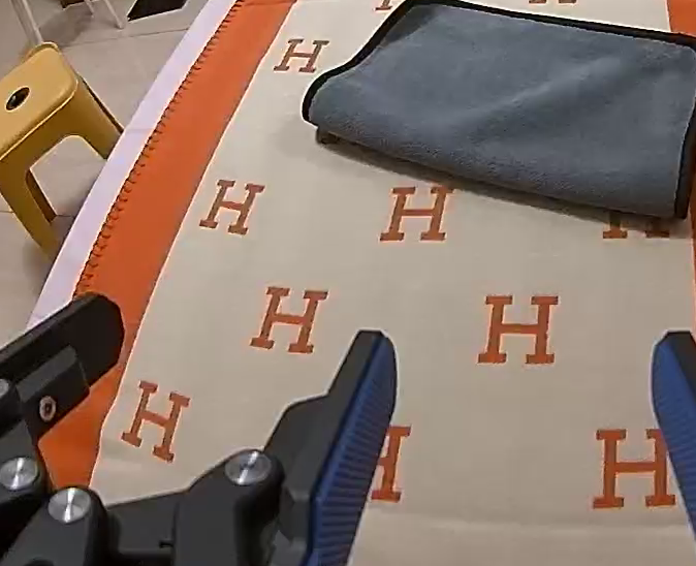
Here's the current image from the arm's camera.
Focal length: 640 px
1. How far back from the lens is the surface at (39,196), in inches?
It's 62.9 inches away.
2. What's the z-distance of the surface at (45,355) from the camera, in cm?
About 12.7 centimeters from the camera.
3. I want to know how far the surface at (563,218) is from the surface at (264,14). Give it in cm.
I'd say 39.7 centimeters.
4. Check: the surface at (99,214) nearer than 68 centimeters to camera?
Yes
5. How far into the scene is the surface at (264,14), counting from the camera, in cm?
It's 61.5 centimeters away.
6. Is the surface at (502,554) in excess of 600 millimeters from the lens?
No
